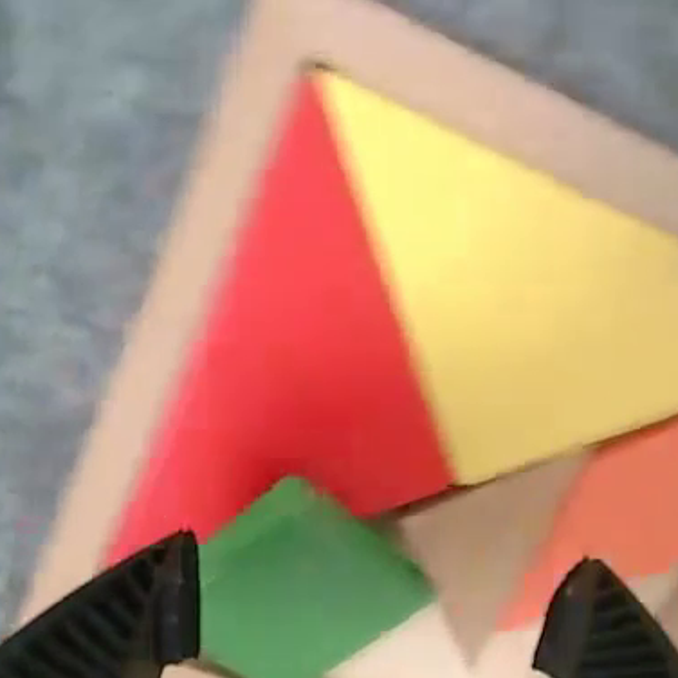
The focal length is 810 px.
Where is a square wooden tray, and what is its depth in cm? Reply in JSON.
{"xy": [141, 384], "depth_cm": 13.1}
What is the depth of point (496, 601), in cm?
14.5
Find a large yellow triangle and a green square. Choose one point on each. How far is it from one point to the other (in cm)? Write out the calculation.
Large yellow triangle: at (543, 302), depth ≈ 12.7 cm
Green square: at (302, 585), depth ≈ 13.4 cm
Difference in the image plane ≈ 5.9 cm
Depth difference = 13.4 - 12.7 = 0.7 cm
Distance = √(difference in the image plane² + depth difference²) = √(5.9² + 0.7²) = 5.9 cm
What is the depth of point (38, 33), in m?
0.12
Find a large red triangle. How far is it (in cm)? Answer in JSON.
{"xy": [284, 366], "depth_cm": 13.0}
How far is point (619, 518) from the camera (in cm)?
14.0
